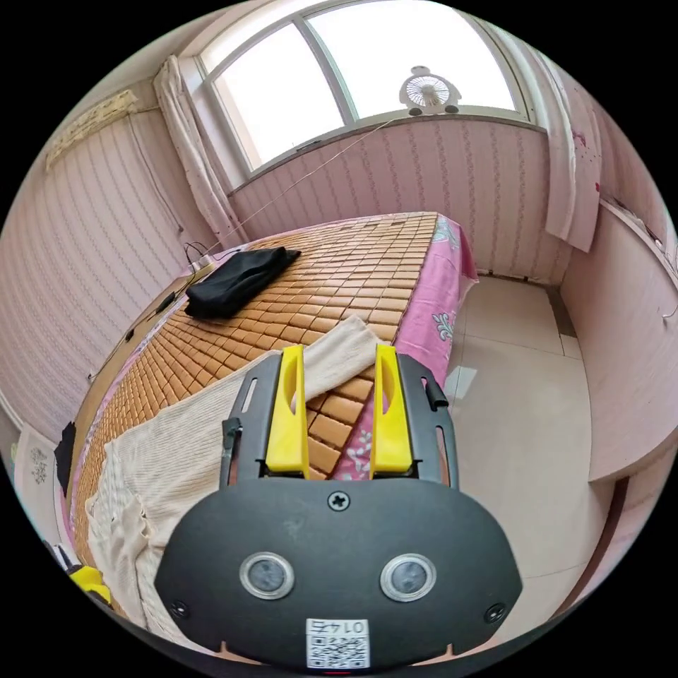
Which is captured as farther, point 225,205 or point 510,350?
point 225,205

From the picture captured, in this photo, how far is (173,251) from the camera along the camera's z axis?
1.465 m

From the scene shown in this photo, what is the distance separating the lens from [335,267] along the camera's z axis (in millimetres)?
466

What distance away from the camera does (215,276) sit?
0.616 metres

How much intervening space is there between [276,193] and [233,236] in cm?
68.9

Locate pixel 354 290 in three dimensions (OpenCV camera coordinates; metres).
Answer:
(0.024, -0.105, 0.367)

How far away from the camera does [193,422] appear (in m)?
0.265

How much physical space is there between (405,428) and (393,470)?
1.7 cm

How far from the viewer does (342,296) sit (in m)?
0.367

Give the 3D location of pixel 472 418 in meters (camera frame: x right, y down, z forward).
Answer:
(0.548, 0.303, 0.696)

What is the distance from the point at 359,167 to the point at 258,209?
106.8 cm

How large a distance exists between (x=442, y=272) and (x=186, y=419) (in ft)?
1.831

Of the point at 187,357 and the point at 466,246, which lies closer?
the point at 187,357

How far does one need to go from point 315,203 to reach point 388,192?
1.921ft

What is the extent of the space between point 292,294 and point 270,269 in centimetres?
15.3

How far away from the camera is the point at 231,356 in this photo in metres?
0.358

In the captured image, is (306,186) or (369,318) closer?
(369,318)

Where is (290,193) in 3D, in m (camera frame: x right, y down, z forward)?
(-0.414, -1.241, 1.304)

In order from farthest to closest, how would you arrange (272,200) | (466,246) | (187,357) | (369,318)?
(272,200), (466,246), (187,357), (369,318)

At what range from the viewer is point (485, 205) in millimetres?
798

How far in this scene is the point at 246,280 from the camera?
18.47 inches

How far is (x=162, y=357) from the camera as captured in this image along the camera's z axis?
498 millimetres

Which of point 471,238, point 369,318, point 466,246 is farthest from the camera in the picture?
point 471,238
